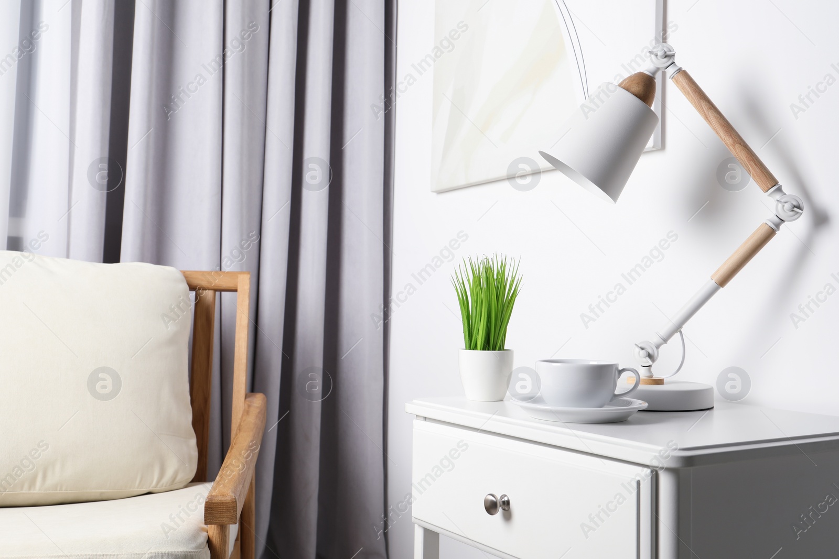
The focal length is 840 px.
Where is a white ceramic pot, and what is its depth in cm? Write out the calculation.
Location: (486, 374)
Endpoints: (474, 401), (496, 351)
Size in pixels = sqrt((496 - 474)^2 + (401 - 351)^2) = 55 px
Actual size: about 6.8 cm
Depth = focal length * actual size / size in pixels = 840 * 6.8 / 55 = 103.9 cm
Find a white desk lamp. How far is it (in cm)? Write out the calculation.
Location: (610, 169)
Endpoints: (630, 76), (713, 403)
Size in pixels = sqrt((713 - 630)^2 + (403 - 76)^2) = 337 px
Actual size: about 39.6 cm
Depth = focal length * actual size / size in pixels = 840 * 39.6 / 337 = 98.7 cm
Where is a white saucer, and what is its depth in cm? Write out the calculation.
Location: (582, 412)
Endpoints: (510, 401), (643, 409)
Size in pixels = sqrt((643 - 510)^2 + (409 - 401)^2) = 133 px
Actual size: about 14.1 cm
Depth = focal length * actual size / size in pixels = 840 * 14.1 / 133 = 89.1 cm
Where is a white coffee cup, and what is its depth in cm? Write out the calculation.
Location: (581, 382)
Endpoints: (539, 381), (640, 383)
Size in pixels = sqrt((640 - 539)^2 + (383 - 381)^2) = 101 px
Actual size: about 10.9 cm
Depth = focal length * actual size / size in pixels = 840 * 10.9 / 101 = 90.7 cm
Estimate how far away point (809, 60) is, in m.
0.994
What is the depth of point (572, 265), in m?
1.298
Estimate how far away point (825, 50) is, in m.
0.979
